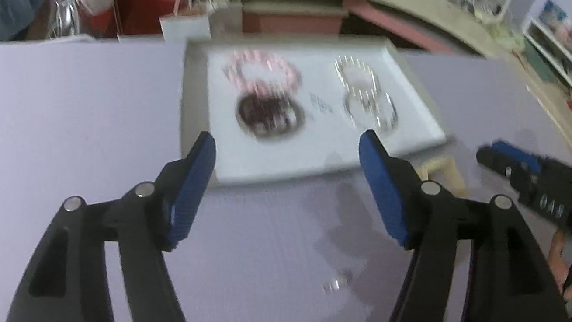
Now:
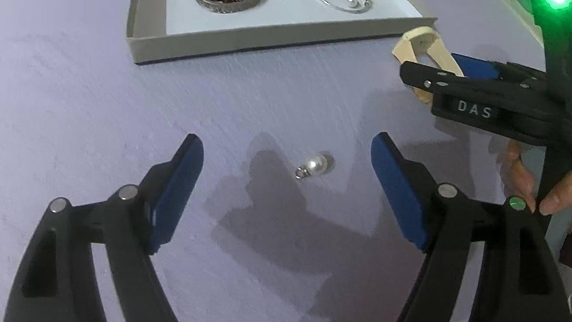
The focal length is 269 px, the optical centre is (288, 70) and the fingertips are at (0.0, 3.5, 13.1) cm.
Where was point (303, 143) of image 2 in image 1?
[329, 265]
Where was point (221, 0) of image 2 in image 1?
[262, 125]
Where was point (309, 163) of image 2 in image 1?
[334, 284]
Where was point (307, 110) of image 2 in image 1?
[334, 238]
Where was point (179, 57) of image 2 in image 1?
[225, 185]
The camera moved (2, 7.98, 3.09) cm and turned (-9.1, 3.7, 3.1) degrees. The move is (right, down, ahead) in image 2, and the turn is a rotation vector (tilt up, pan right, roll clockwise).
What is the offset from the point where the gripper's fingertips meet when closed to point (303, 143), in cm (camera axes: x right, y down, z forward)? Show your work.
In image 1: (329, 265)
Lens distortion: too large to triangulate
Depth by eye: about 16.8 cm
Right of the camera = (x - centre x) * depth / focal length = (303 - 288) * 16.8 / 269 = 0.9 cm
Down from the camera = (y - centre y) * depth / focal length = (143 - 70) * 16.8 / 269 = 4.6 cm
From the fingertips = (right, down, depth) - fingertips = (0.9, 4.6, 16.8) - (0.0, 3.5, 13.1) = (0.9, 1.1, 3.7) cm
Between the fingers? no
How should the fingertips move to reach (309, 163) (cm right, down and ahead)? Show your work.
In image 1: (334, 284)
Lens distortion: too large to triangulate
Depth by eye: about 15.2 cm
Right of the camera: about 1.3 cm
Down from the camera: about 5.5 cm
From the fingertips = (right, down, depth) - fingertips = (1.3, 5.5, 15.2) - (0.0, 3.5, 13.1) = (1.3, 2.0, 2.1) cm
Between the fingers? no
